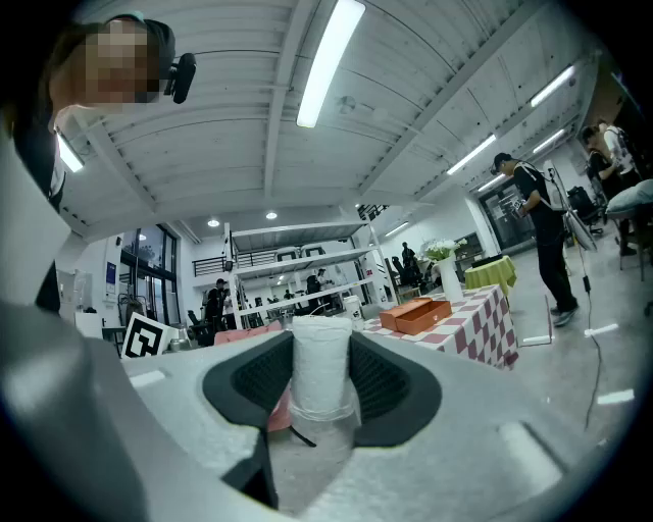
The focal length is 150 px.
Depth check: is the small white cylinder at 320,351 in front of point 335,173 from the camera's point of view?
yes
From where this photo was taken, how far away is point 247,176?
2.08 m
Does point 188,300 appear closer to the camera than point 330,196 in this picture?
no
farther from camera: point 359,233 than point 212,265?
no
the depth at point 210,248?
5.90 m
